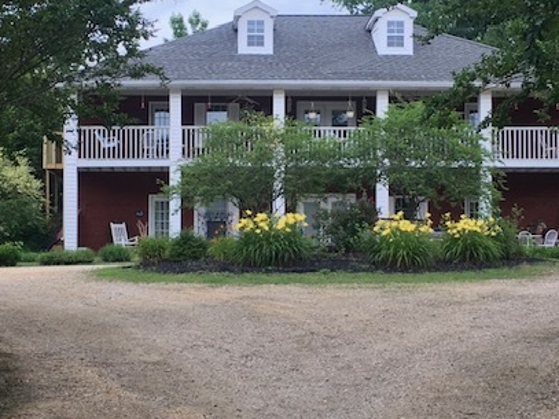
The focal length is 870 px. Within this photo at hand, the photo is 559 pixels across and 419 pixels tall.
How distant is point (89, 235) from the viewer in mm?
27618

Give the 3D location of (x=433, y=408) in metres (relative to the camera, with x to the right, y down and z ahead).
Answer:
(1.22, 1.58, 6.79)

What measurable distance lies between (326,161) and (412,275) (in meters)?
4.73

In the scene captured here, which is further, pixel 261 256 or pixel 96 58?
pixel 261 256

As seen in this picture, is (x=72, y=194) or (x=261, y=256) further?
(x=72, y=194)

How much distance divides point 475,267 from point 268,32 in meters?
14.0

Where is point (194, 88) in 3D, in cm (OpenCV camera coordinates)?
(-247, -352, 2579)

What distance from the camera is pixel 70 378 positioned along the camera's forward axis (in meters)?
7.74

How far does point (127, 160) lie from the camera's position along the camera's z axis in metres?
25.5

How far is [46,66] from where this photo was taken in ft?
27.3

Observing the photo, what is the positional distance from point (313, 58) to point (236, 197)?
9235 millimetres

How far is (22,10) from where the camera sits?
7499 millimetres

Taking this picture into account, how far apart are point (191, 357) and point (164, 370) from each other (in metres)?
0.59

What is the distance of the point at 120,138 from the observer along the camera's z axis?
84.8 ft

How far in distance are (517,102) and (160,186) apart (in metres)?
19.6

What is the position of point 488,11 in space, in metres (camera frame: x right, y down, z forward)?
(1.68, -1.59, 6.99)

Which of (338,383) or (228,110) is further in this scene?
(228,110)

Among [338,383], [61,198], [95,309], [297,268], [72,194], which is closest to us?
[338,383]

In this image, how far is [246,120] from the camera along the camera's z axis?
2149 centimetres

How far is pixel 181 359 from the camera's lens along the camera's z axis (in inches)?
341

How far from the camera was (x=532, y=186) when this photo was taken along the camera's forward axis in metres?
27.2

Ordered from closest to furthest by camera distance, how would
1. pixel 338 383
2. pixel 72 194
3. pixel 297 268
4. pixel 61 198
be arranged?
pixel 338 383 → pixel 297 268 → pixel 72 194 → pixel 61 198

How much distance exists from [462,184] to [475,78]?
1079cm
